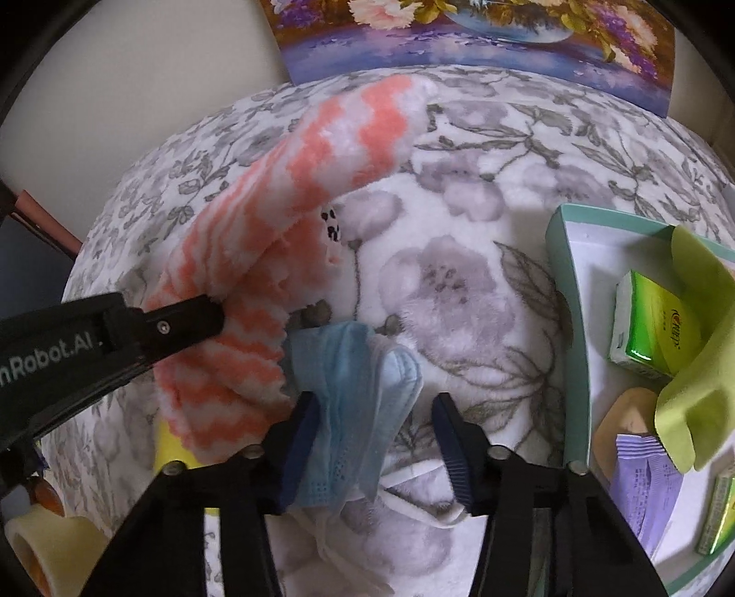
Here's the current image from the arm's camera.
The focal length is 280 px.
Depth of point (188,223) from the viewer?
8.4 in

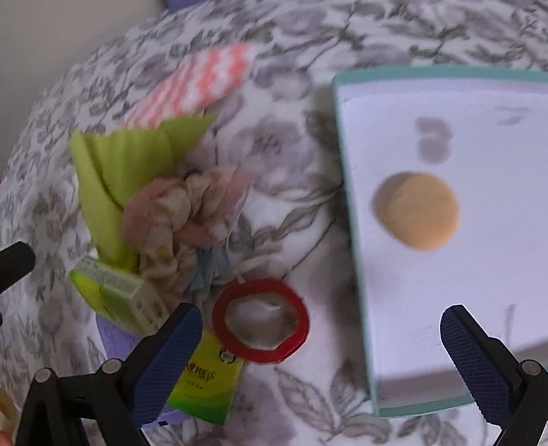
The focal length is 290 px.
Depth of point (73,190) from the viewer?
11.5 in

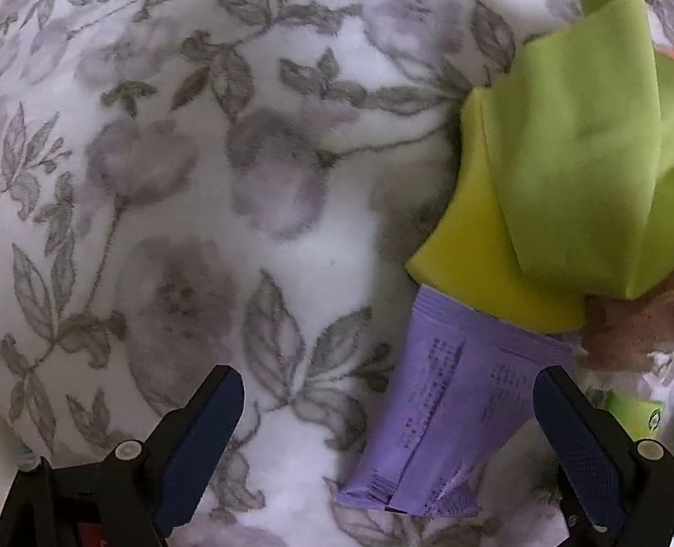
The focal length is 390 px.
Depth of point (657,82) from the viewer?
3.7 in

